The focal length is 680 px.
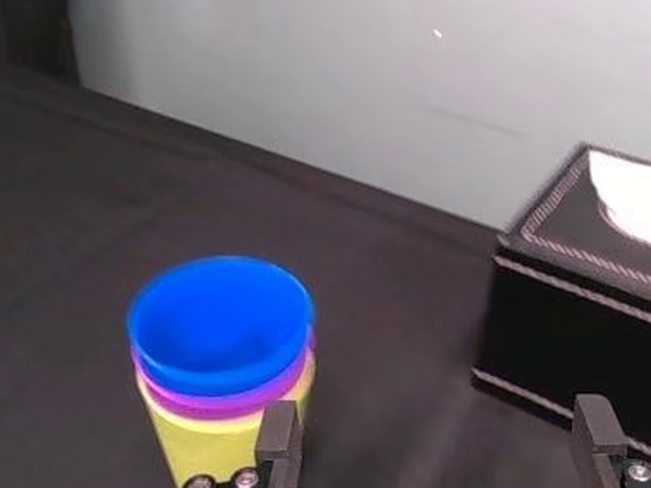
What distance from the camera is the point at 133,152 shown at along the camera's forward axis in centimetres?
56.6

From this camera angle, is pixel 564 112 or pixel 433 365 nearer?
pixel 433 365

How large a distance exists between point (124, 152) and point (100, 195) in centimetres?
6.5

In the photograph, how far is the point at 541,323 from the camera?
310mm

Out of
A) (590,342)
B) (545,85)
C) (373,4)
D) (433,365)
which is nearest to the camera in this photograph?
(590,342)

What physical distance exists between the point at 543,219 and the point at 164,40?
77.9cm

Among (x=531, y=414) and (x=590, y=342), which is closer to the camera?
(x=590, y=342)

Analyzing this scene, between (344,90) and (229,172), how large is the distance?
32.5 centimetres

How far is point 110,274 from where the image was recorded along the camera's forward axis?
0.437 m

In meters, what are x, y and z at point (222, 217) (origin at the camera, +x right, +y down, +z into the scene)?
(-0.072, -0.019, 0.488)

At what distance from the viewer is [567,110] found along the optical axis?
2.175 feet

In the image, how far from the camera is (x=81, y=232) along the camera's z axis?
0.474 meters

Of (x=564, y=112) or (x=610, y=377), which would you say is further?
(x=564, y=112)

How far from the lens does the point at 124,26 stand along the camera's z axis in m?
1.001

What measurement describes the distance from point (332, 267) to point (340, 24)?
0.430 metres

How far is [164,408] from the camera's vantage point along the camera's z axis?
0.239m

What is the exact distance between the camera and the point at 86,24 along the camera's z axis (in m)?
1.048

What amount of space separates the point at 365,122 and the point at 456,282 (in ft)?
1.428

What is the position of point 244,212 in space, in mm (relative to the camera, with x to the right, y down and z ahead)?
(-57, -23, 495)

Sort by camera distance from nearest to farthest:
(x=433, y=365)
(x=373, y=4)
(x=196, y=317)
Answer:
(x=196, y=317)
(x=433, y=365)
(x=373, y=4)

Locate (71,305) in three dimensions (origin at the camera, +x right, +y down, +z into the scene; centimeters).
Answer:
(-14.7, 3.5, 41.3)

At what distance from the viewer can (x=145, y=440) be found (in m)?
0.334

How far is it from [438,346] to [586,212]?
0.115 m
